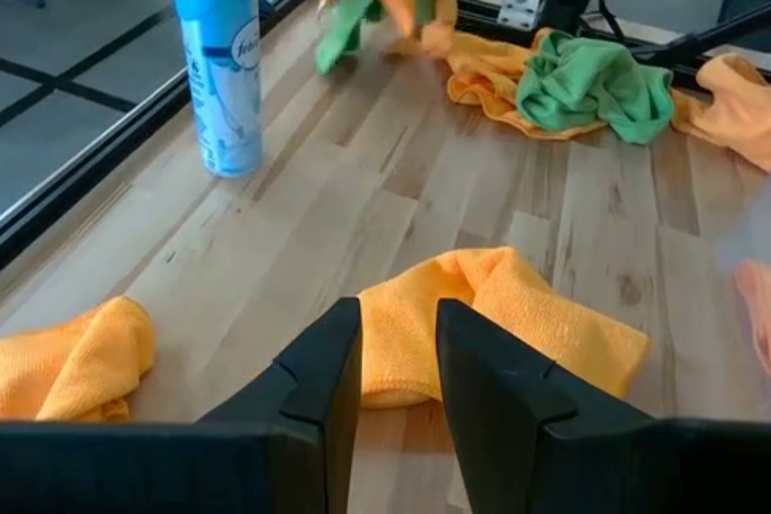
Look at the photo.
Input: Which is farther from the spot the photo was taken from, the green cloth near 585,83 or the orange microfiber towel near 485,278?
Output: green cloth
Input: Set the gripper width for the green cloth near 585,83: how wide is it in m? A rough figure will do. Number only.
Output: 0.09
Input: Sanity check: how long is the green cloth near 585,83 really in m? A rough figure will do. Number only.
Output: 0.17
